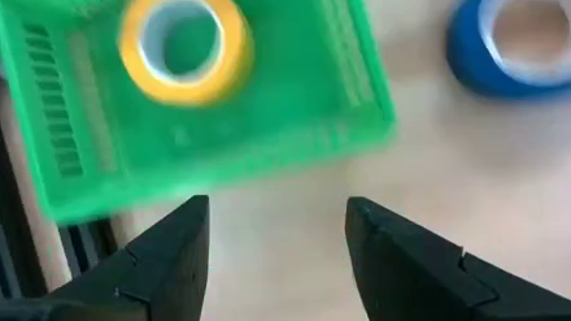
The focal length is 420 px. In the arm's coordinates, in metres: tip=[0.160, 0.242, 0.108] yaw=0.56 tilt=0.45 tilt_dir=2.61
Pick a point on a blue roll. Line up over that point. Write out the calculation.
Blue roll: at (541, 24)
Going straight down, the gripper lands at: (307, 199)
Gap right in the picture ≈ 0.105 m
Gap up in the picture ≈ 0.078 m
Picture right, in the arm's axes = (cos(yaw), sin(yaw)) = (cos(0.56), sin(0.56)) = (0.847, 0.531)
Picture up, in the arm's axes = (-sin(yaw), cos(yaw)) = (-0.531, 0.847)
Move = gap right · picture right + gap up · picture up = 0.105 · (0.847, 0.531) + 0.078 · (-0.531, 0.847) = (0.048, 0.122) m
Target = tip + move = (0.160, 0.242) + (0.048, 0.122) = (0.208, 0.364) m
Distance to move = √(0.048² + 0.122²) = 0.131 m
Lined up to begin with (within 0.02 m)? 0.131 ≥ 0.02, so no
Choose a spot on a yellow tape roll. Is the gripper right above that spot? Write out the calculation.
Yellow tape roll: at (186, 37)
Going straight down, the gripper lands at: (307, 199)
Gap right in the picture ≈ -0.060 m
Gap up in the picture ≈ 0.084 m
Picture right, in the arm's axes = (cos(yaw), sin(yaw)) = (cos(0.56), sin(0.56)) = (0.847, 0.531)
Picture up, in the arm's axes = (-sin(yaw), cos(yaw)) = (-0.531, 0.847)
Move = gap right · picture right + gap up · picture up = -0.060 · (0.847, 0.531) + 0.084 · (-0.531, 0.847) = (-0.095, 0.039) m
Target = tip + move = (0.160, 0.242) + (-0.095, 0.039) = (0.065, 0.281) m
Distance to move = √((-0.095)² + 0.039²) = 0.103 m
Lined up (within 0.02 m)? 0.103 ≥ 0.02, so no
